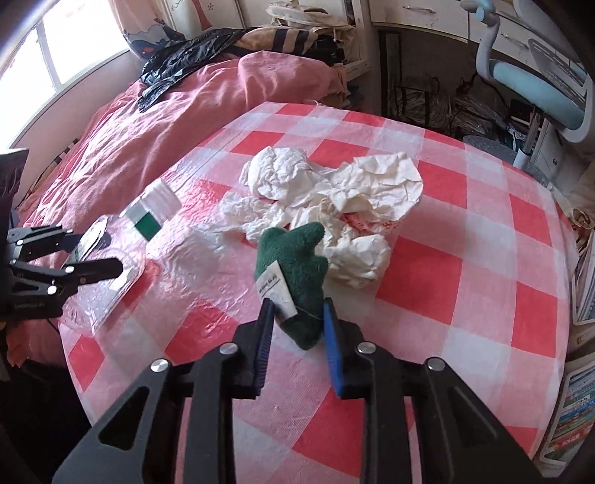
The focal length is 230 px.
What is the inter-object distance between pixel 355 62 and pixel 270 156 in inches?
31.51

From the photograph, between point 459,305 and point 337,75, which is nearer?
point 459,305

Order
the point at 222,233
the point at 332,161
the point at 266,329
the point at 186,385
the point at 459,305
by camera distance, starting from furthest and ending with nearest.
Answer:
the point at 332,161
the point at 222,233
the point at 459,305
the point at 266,329
the point at 186,385

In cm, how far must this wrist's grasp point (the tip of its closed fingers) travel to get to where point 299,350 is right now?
2.5

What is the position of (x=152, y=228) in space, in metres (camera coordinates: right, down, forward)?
(-0.121, -0.018, 0.163)

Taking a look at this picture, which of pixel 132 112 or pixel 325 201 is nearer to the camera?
pixel 325 201

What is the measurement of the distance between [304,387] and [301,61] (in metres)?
0.615

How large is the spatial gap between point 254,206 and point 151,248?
11.9 centimetres

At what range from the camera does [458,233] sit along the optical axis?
0.506 ft

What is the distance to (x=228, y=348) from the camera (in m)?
0.076

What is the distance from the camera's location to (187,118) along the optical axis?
0.313m

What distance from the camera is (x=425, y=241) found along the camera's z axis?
0.515 ft

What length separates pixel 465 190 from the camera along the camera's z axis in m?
0.176

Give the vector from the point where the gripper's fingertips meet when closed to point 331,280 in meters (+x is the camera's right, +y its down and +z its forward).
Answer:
(0.022, -0.016, 0.025)

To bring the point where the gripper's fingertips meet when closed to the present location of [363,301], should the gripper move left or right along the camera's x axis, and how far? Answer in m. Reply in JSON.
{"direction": "right", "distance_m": 0.042}

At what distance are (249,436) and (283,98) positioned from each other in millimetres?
516

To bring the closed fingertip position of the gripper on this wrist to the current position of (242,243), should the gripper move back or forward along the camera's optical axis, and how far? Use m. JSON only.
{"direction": "forward", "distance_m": 0.058}

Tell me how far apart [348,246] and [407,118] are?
4.150 feet

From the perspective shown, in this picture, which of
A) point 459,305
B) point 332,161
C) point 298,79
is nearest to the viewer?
point 459,305

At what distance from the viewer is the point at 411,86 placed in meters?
0.917

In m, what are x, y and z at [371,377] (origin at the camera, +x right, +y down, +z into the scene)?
(0.024, 0.041, 0.063)

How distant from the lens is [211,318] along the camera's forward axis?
15.3 centimetres

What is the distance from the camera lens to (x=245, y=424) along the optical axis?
0.107 metres

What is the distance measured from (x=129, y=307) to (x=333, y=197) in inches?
7.96

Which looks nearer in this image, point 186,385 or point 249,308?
point 186,385

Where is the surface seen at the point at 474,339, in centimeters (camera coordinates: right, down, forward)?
(11.7, 5.9, 10.8)

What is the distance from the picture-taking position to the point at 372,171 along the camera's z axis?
153mm
